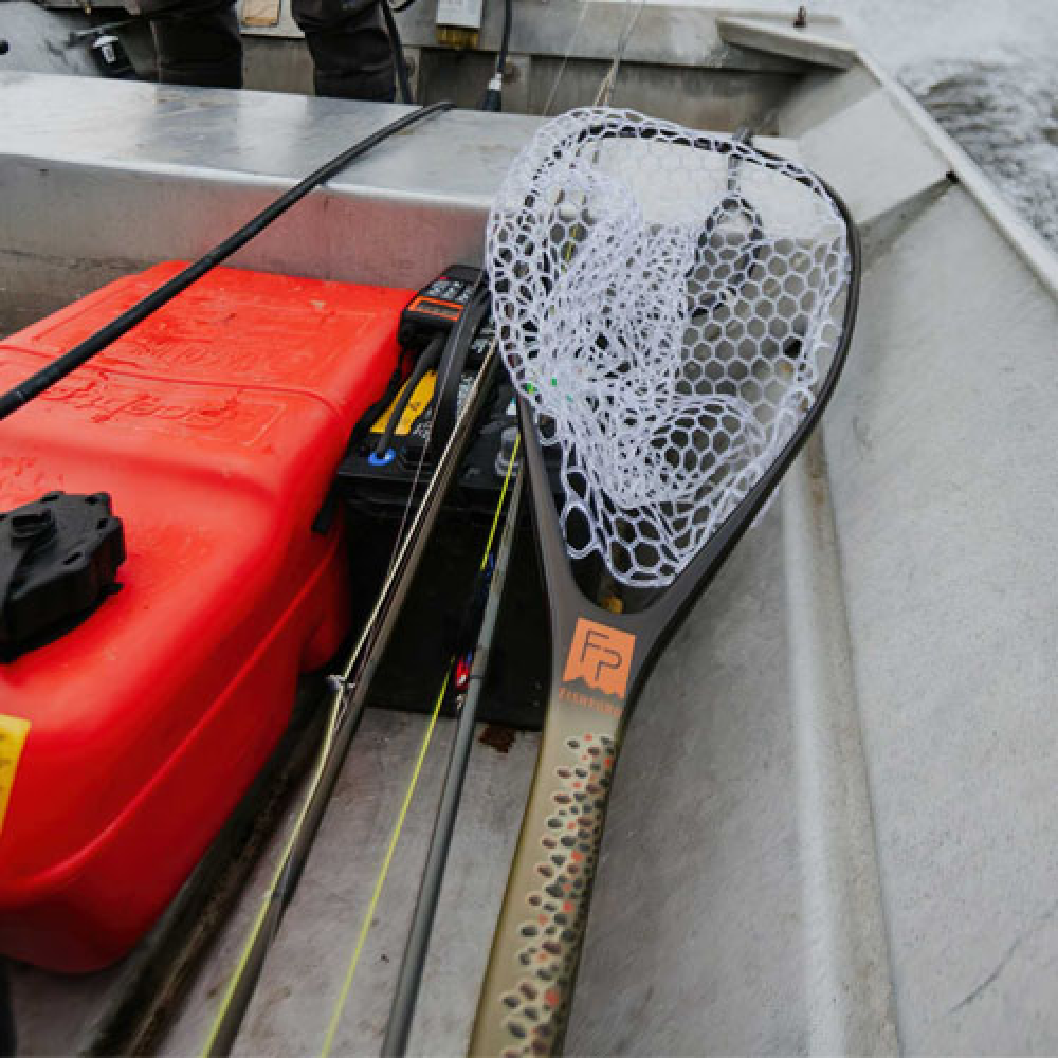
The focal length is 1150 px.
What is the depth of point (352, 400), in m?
0.78
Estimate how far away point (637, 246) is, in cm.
83.2
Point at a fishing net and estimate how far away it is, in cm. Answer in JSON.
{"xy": [661, 324], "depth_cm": 81.9}
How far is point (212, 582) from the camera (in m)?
0.65
